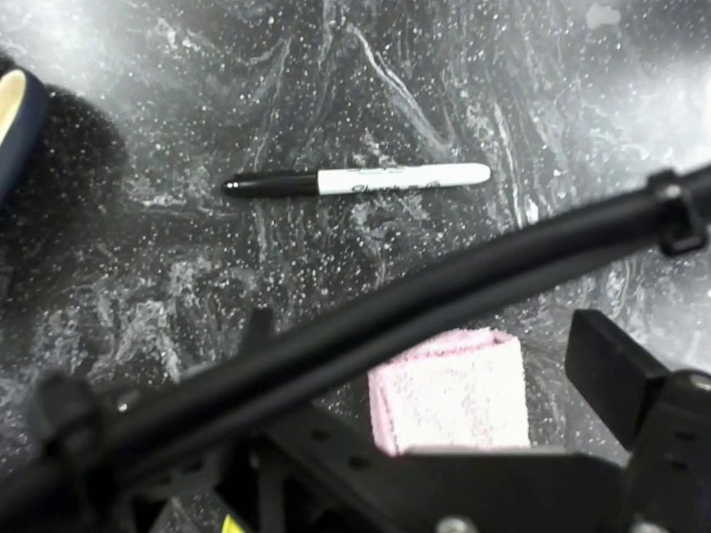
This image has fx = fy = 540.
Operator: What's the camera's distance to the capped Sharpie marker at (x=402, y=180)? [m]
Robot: 0.279 meters
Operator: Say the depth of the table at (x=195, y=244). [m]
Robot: 0.293 meters
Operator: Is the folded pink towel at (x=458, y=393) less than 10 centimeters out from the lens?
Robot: No
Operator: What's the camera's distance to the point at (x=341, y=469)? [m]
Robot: 0.083 meters
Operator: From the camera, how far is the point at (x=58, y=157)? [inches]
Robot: 11.4 inches
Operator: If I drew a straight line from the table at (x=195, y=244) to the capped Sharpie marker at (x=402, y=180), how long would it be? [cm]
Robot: 11.7 centimeters
